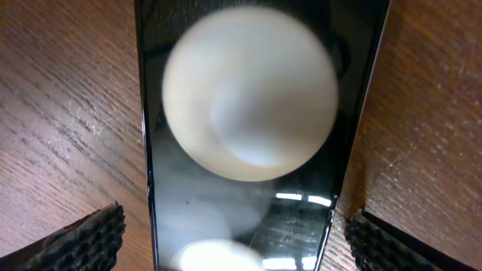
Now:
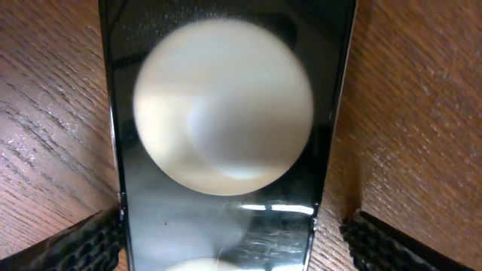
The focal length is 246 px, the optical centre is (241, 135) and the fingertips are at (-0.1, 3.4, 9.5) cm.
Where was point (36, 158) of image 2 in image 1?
[70, 156]
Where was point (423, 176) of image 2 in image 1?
[438, 176]
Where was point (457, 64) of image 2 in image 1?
[476, 58]
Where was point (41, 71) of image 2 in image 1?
[69, 82]
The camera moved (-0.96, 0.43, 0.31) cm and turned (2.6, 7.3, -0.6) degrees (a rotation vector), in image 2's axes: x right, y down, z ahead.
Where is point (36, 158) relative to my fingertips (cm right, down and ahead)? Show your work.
Match in image 1: (70, 156)
Lens distortion: small
With the camera's turn undone = (70, 156) rotated by (-2.6, -7.3, 0.6) degrees = (17, 168)
Disparity in x = 17 − 36 = -19 px
Pixels from centre = 17 − 241 = -224 px
Depth = (focal length × move right − pixels from centre × move ahead) ÷ disparity = (246 × (-0.96) − (-224) × 0.31) ÷ (-19) = (-236.16 − (-69.44)) ÷ (-19) = -166.72 ÷ (-19) = 8.8 cm
Right of the camera = (x − centre x) × depth ÷ focal length = (36 − 241) × 8.8 ÷ 246 = -7.3 cm
Down from the camera = (y − centre y) × depth ÷ focal length = (158 − 135) × 8.8 ÷ 246 = 0.8 cm
Offset = (right, down, depth) − fingertips = (-7.3, 0.8, 8.8) − (-0.1, 3.4, 9.5) = (-7.2, -2.6, -0.7) cm
Between the fingers? no
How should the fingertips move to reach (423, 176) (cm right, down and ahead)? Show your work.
Match in image 1: (438, 176)
Lens distortion: small
With the camera's turn undone = (438, 176) rotated by (-2.6, -7.3, 0.6) degrees = (392, 185)
Disparity in x = 392 − 423 = -31 px
Pixels from centre = 392 − 241 = 151 px
Depth = (focal length × move right − pixels from centre × move ahead) ÷ disparity = (246 × (-0.96) − 151 × 0.31) ÷ (-31) = (-236.16 − 46.81) ÷ (-31) = -282.97 ÷ (-31) = 9.1 cm
Right of the camera = (x − centre x) × depth ÷ focal length = (423 − 241) × 9.1 ÷ 246 = 6.7 cm
Down from the camera = (y − centre y) × depth ÷ focal length = (176 − 135) × 9.1 ÷ 246 = 1.5 cm
Offset = (right, down, depth) − fingertips = (6.7, 1.5, 9.1) − (-0.1, 3.4, 9.5) = (6.8, -1.9, -0.4) cm
Between the fingers? no
